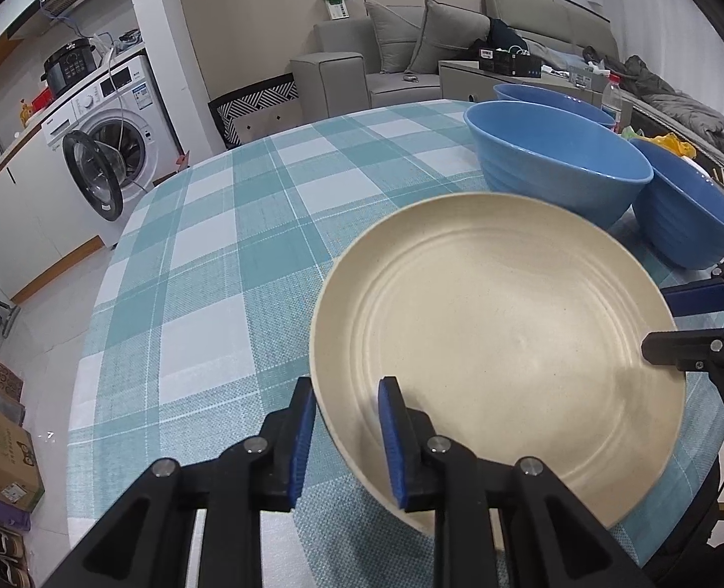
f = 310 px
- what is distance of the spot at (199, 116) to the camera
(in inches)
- The distance between the lens and the spot at (199, 116) is 42.8 in.
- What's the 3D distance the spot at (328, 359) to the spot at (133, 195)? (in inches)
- Between the spot at (328, 359) and the spot at (133, 195), the distance is 60.6 in.
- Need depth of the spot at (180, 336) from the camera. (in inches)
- The spot at (180, 336) is at a depth of 8.0 in.
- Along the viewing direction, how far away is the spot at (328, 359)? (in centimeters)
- Measured from the camera, the spot at (328, 359) is 12.9 cm away.
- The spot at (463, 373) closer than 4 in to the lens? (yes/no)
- no
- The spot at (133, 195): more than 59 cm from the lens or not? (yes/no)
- yes
